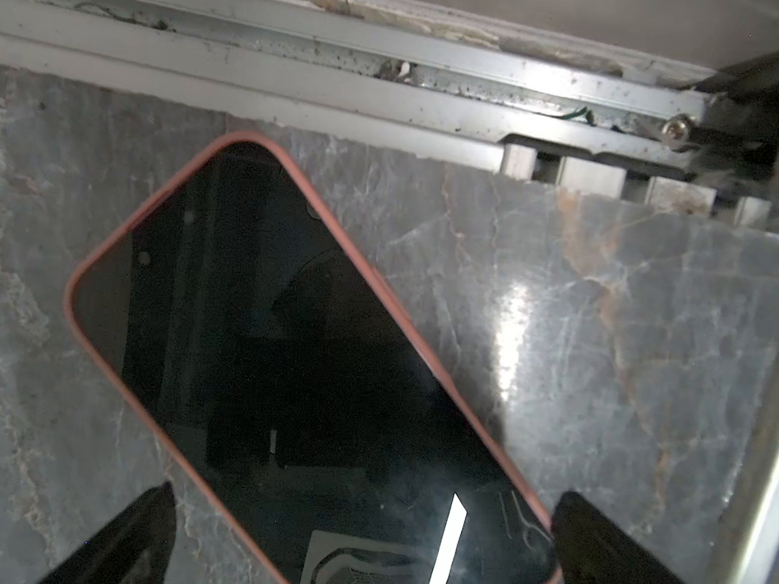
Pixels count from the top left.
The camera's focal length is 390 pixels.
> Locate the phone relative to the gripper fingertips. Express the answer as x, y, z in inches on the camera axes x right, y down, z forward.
[-1.4, -1.7, 0.4]
